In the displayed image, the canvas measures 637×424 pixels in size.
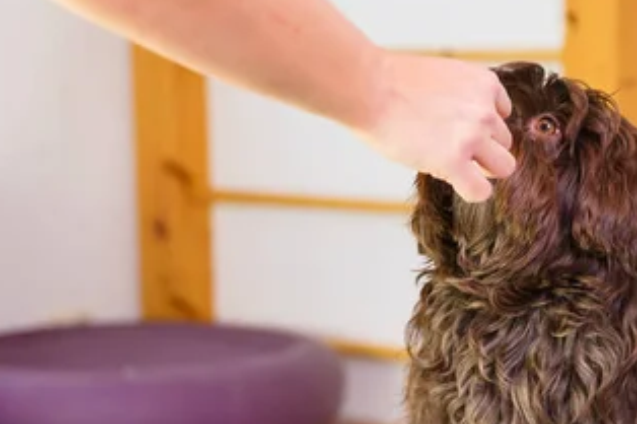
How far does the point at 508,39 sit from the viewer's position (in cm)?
298

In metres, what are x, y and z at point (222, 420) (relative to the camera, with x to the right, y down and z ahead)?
(-0.17, 0.38, 2.85)

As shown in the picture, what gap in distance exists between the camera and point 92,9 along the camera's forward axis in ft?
3.12

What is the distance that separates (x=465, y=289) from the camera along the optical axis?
1488 millimetres

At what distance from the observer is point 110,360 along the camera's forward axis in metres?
3.26

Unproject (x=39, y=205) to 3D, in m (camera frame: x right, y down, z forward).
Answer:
(-0.59, -0.01, 3.39)

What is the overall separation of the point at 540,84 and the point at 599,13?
128cm

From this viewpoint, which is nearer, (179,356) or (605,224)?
(605,224)

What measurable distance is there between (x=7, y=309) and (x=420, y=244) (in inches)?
78.8

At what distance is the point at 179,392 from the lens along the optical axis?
9.27ft

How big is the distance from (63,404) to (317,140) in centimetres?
81

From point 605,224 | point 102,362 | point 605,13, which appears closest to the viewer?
point 605,224

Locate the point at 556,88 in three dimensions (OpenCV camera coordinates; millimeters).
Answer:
(222, -115, 1477)

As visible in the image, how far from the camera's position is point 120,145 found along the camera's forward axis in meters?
3.57

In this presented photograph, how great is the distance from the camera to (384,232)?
10.5ft

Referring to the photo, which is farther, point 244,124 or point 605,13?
point 244,124

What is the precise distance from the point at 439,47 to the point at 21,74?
2.95 ft

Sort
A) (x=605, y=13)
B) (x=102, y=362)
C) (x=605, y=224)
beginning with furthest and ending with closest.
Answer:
(x=102, y=362), (x=605, y=13), (x=605, y=224)

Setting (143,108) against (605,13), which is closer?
(605,13)

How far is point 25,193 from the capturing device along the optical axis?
3.36 meters

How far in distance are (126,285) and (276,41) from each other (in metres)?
2.67

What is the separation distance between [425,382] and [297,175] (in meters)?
1.79

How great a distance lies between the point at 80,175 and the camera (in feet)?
11.4
